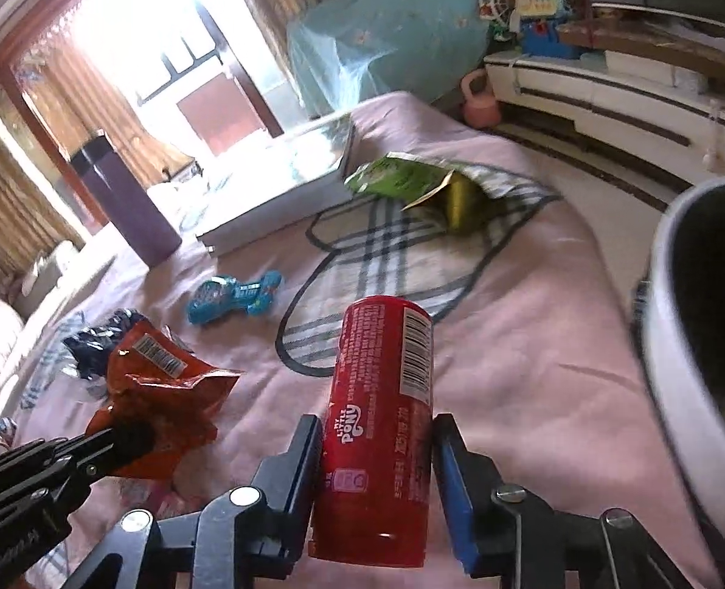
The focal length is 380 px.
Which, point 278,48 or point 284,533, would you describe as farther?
point 278,48

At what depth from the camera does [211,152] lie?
327.9 cm

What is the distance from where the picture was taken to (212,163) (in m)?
3.30

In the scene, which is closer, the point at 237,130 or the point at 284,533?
the point at 284,533

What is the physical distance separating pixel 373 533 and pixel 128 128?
394.8 cm

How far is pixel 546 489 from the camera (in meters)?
0.10

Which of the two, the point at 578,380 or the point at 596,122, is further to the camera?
the point at 596,122

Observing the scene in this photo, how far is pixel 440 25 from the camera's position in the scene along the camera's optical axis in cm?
120.4

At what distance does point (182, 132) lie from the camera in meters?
3.12

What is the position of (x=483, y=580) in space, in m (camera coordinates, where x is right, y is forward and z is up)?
(0.040, 0.093, -0.093)

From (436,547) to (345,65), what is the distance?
5.540 feet

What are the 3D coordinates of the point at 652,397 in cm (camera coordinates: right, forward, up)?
(10.3, 10.0, -3.4)

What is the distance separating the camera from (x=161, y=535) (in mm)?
63

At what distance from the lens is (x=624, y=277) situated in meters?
0.69

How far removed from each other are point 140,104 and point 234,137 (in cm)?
106.2

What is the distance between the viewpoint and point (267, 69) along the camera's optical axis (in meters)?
1.99

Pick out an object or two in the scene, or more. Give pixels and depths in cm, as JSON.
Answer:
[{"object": "white trash bin", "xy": [688, 397], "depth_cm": 7.5}]

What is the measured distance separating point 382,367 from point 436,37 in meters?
1.55
